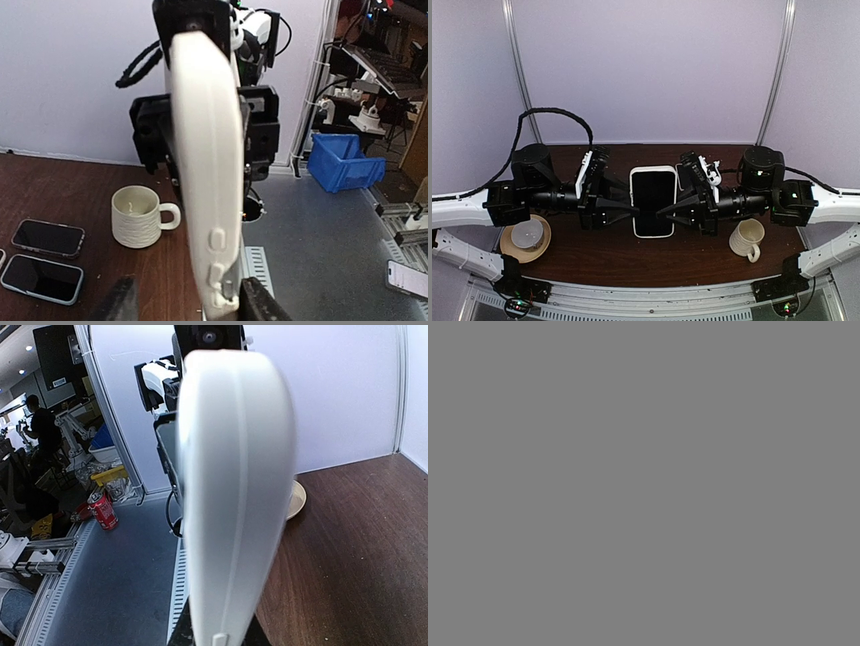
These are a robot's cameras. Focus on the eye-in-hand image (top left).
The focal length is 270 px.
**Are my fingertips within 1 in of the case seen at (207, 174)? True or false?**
False.

